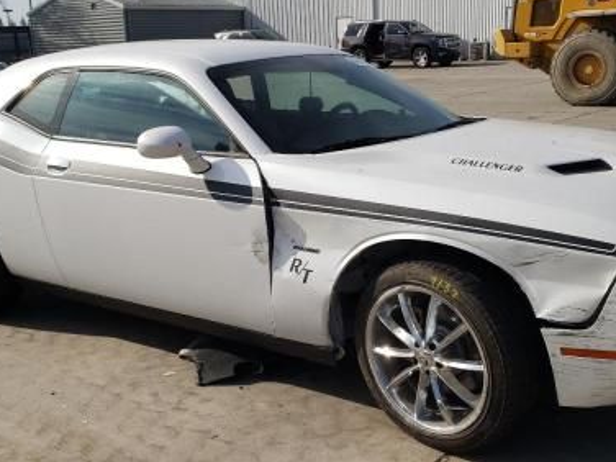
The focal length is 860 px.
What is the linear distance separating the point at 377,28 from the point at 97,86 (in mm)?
27516

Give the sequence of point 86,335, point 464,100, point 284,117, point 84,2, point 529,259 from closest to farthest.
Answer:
point 529,259 → point 284,117 → point 86,335 → point 464,100 → point 84,2

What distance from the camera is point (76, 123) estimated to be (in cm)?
416

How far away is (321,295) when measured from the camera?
10.8 feet

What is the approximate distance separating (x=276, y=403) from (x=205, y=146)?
3.69 ft

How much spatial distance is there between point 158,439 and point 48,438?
451mm

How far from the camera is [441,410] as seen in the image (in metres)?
3.12

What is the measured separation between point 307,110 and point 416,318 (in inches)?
48.1

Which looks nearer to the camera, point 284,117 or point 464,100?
point 284,117

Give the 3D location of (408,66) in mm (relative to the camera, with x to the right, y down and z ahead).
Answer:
(3896, -6346, 33390)

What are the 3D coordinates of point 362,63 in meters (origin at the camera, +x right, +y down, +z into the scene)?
(0.29, -0.88, 4.56)

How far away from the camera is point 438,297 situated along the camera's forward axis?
2994 mm

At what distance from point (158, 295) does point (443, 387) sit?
1399mm

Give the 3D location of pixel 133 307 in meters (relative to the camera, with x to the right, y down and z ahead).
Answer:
(-0.81, 0.36, 4.04)

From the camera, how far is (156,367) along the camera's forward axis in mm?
4073

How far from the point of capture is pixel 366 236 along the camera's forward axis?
3147 mm

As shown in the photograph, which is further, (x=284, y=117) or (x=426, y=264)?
(x=284, y=117)

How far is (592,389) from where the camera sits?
2788 mm

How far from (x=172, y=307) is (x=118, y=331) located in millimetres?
873

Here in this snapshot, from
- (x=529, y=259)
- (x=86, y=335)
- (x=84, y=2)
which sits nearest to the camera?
(x=529, y=259)

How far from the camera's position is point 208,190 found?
3.52 meters

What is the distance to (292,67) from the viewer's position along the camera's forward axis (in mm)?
4125

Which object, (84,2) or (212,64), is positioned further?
(84,2)
